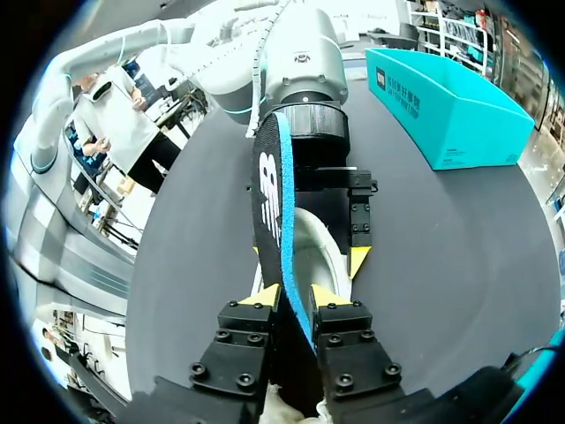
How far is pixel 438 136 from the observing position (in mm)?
198

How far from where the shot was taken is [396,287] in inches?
7.05

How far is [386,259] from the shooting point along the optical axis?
7.86 inches

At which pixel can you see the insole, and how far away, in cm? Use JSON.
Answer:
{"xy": [270, 193], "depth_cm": 11.1}

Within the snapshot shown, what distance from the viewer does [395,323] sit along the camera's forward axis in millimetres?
158

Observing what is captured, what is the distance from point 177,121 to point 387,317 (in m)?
1.900

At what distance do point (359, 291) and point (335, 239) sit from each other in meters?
0.072

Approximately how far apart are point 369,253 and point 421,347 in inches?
5.40

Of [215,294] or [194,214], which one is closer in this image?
[215,294]

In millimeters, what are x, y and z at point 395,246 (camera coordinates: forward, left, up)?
(204, -122, -35)

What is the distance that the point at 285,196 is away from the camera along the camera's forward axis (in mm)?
95

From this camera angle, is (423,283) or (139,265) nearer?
(423,283)

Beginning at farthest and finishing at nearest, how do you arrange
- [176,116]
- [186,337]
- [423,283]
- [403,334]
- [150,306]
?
1. [176,116]
2. [150,306]
3. [186,337]
4. [423,283]
5. [403,334]

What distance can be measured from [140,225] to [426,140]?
246.2cm

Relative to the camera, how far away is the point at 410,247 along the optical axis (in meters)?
0.196

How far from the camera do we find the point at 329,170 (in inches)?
6.73

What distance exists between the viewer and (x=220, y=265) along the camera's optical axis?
0.255 meters

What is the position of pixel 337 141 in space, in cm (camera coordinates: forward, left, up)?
(12.7, -3.0, 5.6)
